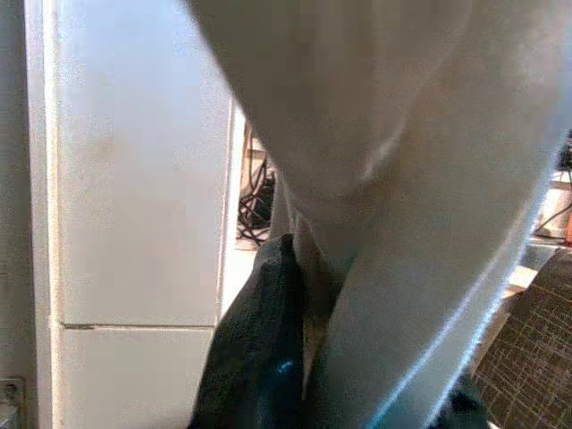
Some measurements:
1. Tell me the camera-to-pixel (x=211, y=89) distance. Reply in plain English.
Pixel (x=211, y=89) sits about 291 millimeters away.
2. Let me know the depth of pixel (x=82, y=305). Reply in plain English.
310 millimeters or so.
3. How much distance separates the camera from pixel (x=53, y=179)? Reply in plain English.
Depth: 278 millimeters.
